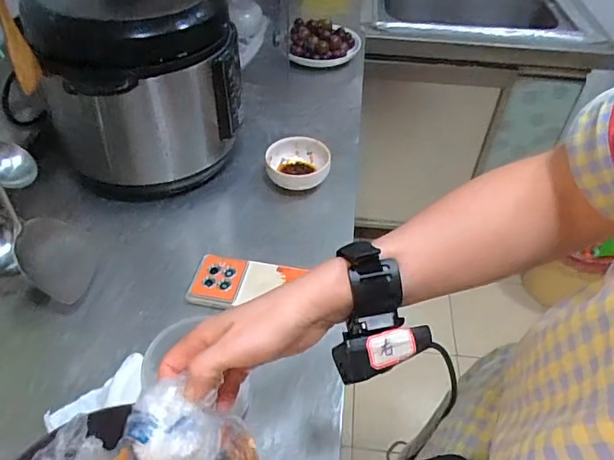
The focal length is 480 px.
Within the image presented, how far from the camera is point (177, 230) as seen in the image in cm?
69.0

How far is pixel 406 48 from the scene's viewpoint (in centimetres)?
116.7

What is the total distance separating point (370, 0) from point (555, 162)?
1247 millimetres

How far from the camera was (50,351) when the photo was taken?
21.97 inches

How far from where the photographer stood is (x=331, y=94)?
1096 millimetres

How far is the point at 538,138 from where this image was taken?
4.392 ft

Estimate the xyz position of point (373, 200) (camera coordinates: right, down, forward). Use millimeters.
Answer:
(210, -93, 1499)

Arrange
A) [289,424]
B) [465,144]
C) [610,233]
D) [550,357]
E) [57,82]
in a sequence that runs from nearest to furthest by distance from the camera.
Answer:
[550,357]
[610,233]
[289,424]
[57,82]
[465,144]

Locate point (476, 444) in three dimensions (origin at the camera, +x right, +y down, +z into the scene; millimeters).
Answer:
(121, 153, 347)

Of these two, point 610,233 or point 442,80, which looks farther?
point 442,80

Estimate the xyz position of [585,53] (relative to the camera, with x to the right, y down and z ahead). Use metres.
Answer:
(0.655, -0.415, 1.106)

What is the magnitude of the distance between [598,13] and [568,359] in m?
1.706

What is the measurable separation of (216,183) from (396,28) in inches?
26.90

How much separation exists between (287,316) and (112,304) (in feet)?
1.191

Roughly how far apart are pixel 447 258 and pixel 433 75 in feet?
2.974

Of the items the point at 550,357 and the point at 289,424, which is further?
the point at 289,424

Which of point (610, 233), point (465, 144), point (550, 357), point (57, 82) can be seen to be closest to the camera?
point (550, 357)

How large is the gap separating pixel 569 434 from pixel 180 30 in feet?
1.794

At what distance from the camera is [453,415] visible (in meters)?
0.393

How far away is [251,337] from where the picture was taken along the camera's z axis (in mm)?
316

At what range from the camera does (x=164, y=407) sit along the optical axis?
0.305 meters

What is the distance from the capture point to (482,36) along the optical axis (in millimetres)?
1118

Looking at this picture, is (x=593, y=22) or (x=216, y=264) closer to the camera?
(x=216, y=264)
